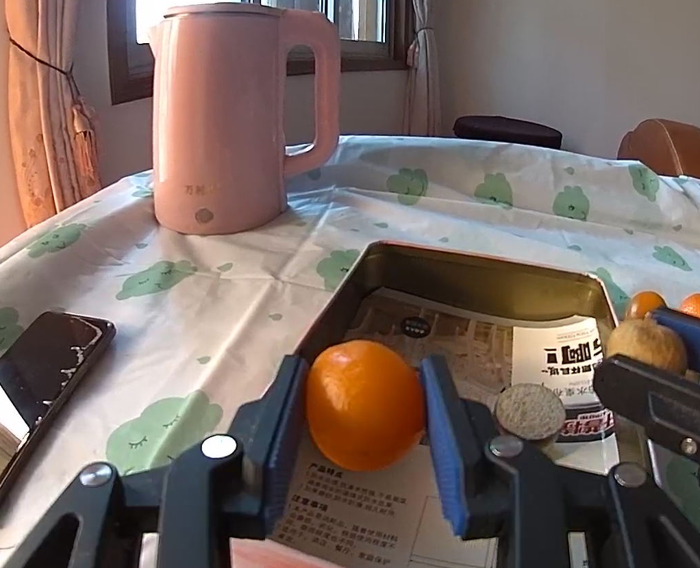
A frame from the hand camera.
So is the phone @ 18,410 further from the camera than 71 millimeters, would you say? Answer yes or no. yes
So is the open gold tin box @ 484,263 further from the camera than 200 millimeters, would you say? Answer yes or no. yes
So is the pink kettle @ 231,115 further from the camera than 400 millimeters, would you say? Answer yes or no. no
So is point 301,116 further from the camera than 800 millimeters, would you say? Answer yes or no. yes
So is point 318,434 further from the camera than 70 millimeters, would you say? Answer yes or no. yes
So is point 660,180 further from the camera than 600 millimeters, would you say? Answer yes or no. no
